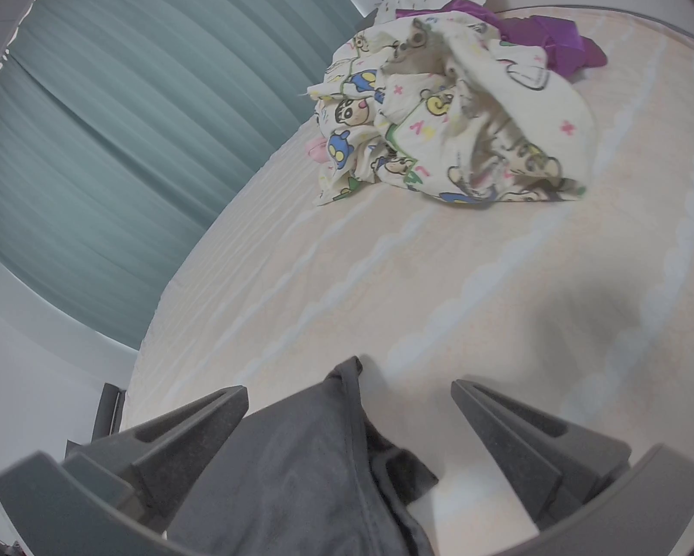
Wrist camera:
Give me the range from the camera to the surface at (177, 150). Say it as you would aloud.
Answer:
one hundred one centimetres
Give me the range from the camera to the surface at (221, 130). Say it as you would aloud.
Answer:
one hundred four centimetres
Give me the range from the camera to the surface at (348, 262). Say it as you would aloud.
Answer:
nineteen centimetres
